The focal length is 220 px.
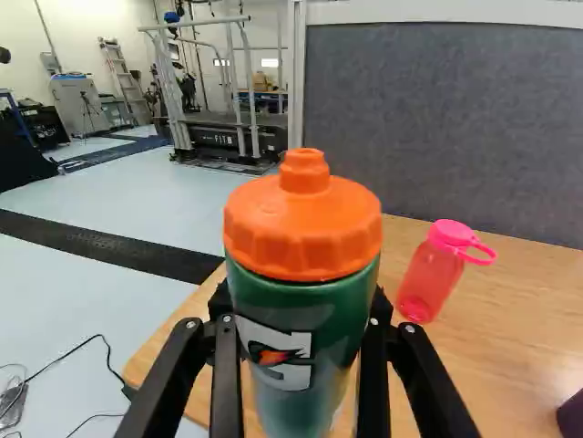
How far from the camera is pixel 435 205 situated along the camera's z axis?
2.097 feet

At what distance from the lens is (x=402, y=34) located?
0.482 meters

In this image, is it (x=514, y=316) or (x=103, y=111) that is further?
(x=103, y=111)

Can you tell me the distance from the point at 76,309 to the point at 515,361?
181.1cm

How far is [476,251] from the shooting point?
52.8 centimetres

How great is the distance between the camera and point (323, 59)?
1.832ft

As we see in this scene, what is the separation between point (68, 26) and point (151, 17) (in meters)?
2.000

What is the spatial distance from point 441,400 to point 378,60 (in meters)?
0.660

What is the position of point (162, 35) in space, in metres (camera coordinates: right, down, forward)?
(-1.391, -1.970, 2.144)

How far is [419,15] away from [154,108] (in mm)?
7476

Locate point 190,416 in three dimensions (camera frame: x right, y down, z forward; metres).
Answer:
(-0.129, 0.223, 0.253)

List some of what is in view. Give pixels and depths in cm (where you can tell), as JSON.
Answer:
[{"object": "translucent pink bottle", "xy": [426, 277], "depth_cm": 32.1}, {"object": "cylindrical green bottle", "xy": [318, 315]}]

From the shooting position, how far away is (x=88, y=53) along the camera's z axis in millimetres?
4110

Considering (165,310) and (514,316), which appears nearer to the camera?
(514,316)

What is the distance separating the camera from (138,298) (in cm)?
125.2

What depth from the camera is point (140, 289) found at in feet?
4.288

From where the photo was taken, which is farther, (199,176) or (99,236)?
(199,176)

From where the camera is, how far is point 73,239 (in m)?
1.717
